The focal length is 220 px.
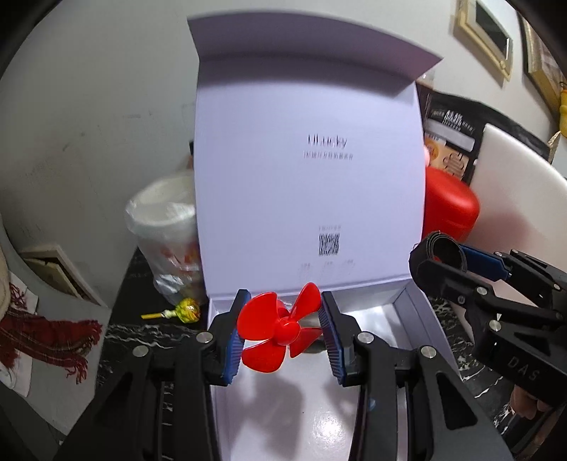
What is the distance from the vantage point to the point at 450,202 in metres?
0.17

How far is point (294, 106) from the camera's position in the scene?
159 millimetres

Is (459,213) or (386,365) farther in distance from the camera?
(459,213)

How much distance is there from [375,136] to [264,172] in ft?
0.35

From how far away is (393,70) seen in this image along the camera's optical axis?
151mm

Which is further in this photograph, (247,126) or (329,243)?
(329,243)

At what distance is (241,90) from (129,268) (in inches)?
11.76

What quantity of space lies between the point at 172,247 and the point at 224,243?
2.08 inches

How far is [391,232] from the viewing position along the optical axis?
0.645 ft

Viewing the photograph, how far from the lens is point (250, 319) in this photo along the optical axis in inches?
3.51

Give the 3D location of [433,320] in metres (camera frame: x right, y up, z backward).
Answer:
(0.158, -0.084, -0.177)

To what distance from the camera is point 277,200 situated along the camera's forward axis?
176mm

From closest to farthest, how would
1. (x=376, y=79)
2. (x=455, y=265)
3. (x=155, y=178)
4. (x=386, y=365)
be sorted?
(x=386, y=365) < (x=455, y=265) < (x=376, y=79) < (x=155, y=178)

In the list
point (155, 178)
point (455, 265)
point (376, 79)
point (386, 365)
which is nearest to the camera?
point (386, 365)

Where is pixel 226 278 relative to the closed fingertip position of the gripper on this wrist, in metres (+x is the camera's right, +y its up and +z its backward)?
(-0.049, 0.000, -0.057)

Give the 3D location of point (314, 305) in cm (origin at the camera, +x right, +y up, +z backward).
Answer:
(1.6, -3.3, -10.4)

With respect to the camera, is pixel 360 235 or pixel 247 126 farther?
pixel 360 235

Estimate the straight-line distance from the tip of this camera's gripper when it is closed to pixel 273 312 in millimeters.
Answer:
37

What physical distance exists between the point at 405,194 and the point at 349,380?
0.19m

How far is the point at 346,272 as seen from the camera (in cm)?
20.0

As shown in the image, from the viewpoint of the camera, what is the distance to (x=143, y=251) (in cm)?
18.8

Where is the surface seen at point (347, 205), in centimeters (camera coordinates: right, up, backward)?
(5.7, 3.0, -18.4)

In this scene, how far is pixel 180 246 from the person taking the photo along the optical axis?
182 mm

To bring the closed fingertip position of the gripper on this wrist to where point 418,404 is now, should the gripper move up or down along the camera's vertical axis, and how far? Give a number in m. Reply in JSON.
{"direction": "down", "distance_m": 0.019}

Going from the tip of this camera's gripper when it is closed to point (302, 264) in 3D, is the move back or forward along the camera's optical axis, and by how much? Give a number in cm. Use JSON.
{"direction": "forward", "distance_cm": 6.2}

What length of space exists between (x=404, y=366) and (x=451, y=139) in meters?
0.33

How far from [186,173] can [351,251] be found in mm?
184
